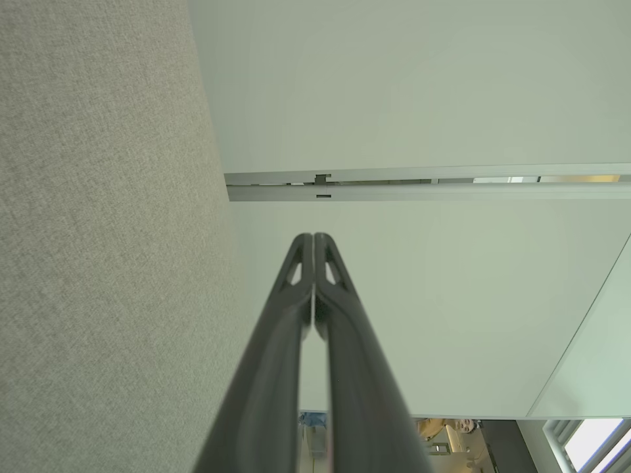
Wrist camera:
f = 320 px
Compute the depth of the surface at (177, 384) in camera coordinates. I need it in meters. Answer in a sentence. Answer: Looking through the camera, the surface at (177, 384) is about 0.283 meters away.
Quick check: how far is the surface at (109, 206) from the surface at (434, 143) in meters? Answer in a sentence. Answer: The vector from the surface at (109, 206) to the surface at (434, 143) has a length of 0.630 meters.
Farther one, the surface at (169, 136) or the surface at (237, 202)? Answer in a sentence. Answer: Out of the surface at (169, 136) and the surface at (237, 202), the one further from the camera is the surface at (237, 202).
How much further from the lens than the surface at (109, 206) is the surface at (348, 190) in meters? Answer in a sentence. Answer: From the viewpoint, the surface at (348, 190) is farther than the surface at (109, 206) by approximately 0.547 meters.
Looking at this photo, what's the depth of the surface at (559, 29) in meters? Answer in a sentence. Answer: The surface at (559, 29) lies at roughly 0.547 meters from the camera.
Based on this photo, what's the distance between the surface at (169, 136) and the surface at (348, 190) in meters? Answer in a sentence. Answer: From the surface at (169, 136) to the surface at (348, 190) it is 0.518 meters.
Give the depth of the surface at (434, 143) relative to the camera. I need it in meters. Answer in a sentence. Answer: The surface at (434, 143) sits 0.669 meters from the camera.
